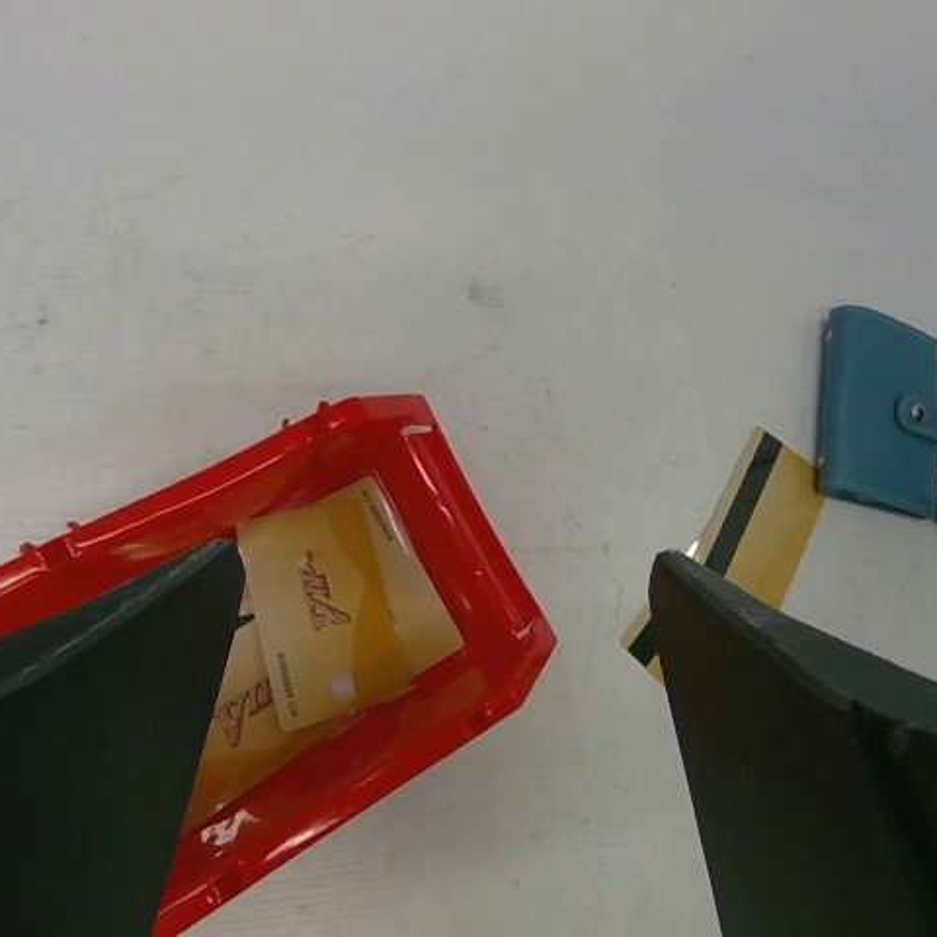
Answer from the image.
sideways move to the red plastic bin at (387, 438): Left: 2.9 centimetres
the red plastic bin distance from lens: 30.8 centimetres
